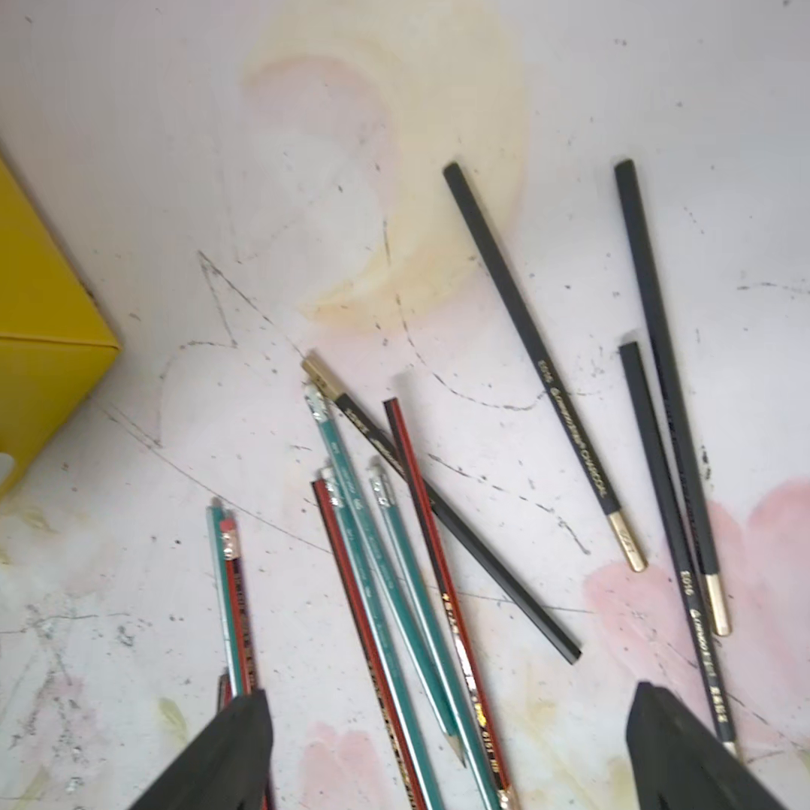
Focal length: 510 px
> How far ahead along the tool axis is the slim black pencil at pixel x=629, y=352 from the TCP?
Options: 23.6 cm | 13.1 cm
13.1 cm
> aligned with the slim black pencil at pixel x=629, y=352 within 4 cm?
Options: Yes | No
No
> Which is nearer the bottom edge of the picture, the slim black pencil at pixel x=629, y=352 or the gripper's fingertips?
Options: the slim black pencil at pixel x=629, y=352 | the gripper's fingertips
the gripper's fingertips
